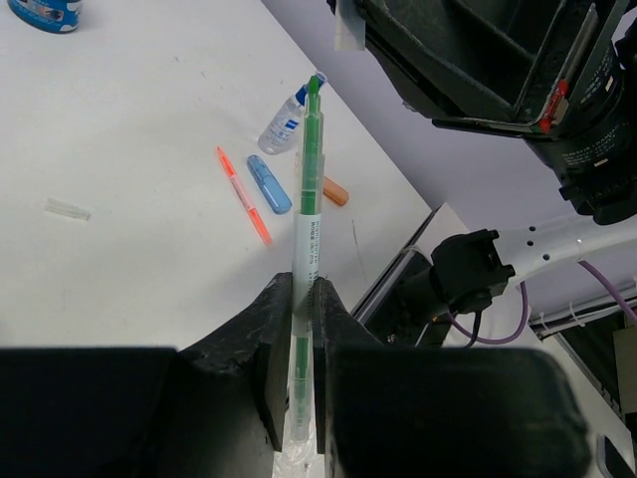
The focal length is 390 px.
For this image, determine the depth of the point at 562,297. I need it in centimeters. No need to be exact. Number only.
72
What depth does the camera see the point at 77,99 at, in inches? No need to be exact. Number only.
16
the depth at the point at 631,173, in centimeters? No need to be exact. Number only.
24
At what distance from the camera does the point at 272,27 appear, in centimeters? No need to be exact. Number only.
70
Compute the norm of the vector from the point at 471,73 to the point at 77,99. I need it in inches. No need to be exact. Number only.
16
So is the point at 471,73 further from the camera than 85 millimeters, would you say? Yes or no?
yes
